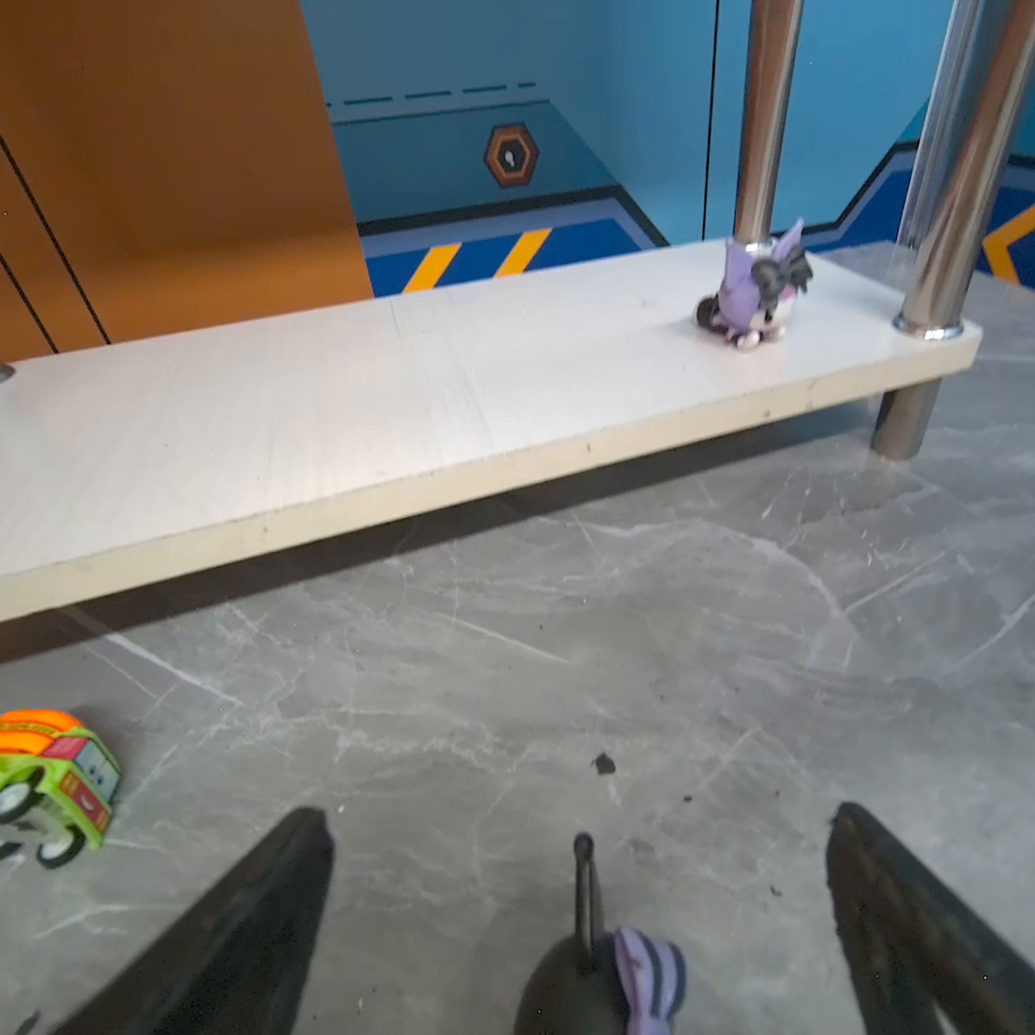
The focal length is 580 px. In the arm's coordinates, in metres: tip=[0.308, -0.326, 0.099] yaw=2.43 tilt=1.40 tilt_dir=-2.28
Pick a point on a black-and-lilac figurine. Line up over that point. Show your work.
Black-and-lilac figurine: at (603, 977)
Where the gripper would land: (575, 931)
Gap right in the picture ≈ 0.004 m
Gap up in the picture ≈ -0.007 m
Picture right, in the arm's axes = (cos(yaw), sin(yaw)) = (cos(2.43), sin(2.43)) = (-0.757, 0.653)
Picture up, in the arm's axes = (-sin(yaw), cos(yaw)) = (-0.653, -0.757)
Move = gap right × picture right + gap up × picture up = 0.004 × (-0.757, 0.653) + (-0.007) × (-0.653, -0.757) = (0.002, 0.008) m
New position = tip + move = (0.308, -0.326) + (0.002, 0.008) = (0.310, -0.318) m
Length of the move = √(0.002² + 0.008²) = 0.008 m
Already lined up (within 0.02 m)? 0.008 < 0.02, so yes
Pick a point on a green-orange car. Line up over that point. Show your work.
Green-orange car: at (29, 779)
Where the gripper would land: (575, 931)
Gap right in the picture ≈ -0.168 m
Gap up in the picture ≈ 0.054 m
Picture right, in the arm's axes = (cos(yaw), sin(yaw)) = (cos(2.43), sin(2.43)) = (-0.757, 0.653)
Picture up, in the arm's axes = (-sin(yaw), cos(yaw)) = (-0.653, -0.757)
Move = gap right × picture right + gap up × picture up = -0.168 × (-0.757, 0.653) + 0.054 × (-0.653, -0.757) = (0.092, -0.151) m
New position = tip + move = (0.308, -0.326) + (0.092, -0.151) = (0.400, -0.477) m
Length of the move = √(0.092² + (-0.151)²) = 0.177 m
Already lined up (within 0.02 m)? 0.177 ≥ 0.02, so no
